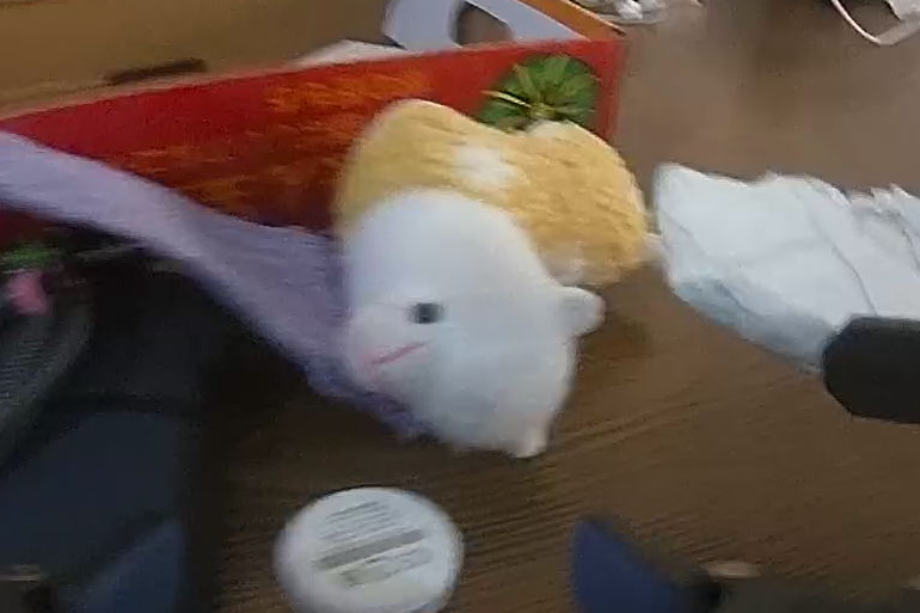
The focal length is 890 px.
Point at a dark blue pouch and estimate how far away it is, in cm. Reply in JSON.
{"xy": [98, 470], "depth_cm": 20.2}
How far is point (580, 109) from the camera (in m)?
0.35
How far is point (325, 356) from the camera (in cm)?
22.9
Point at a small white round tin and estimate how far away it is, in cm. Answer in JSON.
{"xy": [369, 562], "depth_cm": 20.3}
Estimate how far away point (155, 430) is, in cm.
21.4
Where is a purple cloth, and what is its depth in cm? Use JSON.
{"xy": [194, 243], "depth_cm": 23.1}
